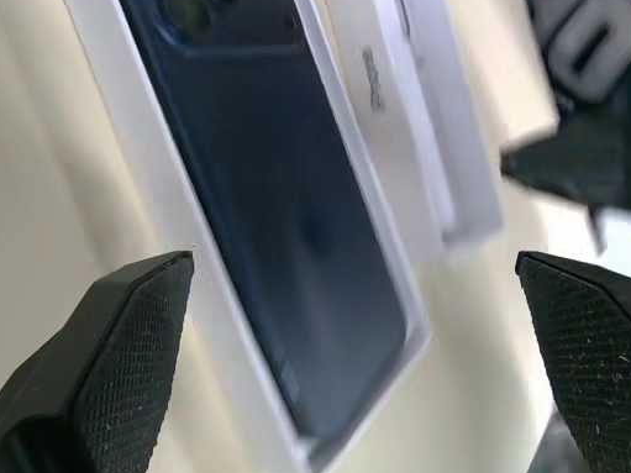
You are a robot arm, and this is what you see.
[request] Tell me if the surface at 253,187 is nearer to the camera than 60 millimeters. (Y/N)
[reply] N.
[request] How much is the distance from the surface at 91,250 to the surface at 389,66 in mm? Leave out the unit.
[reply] 167
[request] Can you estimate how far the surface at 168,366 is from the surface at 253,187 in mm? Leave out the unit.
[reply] 62
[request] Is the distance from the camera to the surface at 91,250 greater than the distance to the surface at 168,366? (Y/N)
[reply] Y.
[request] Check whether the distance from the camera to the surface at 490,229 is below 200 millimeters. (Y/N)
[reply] N.
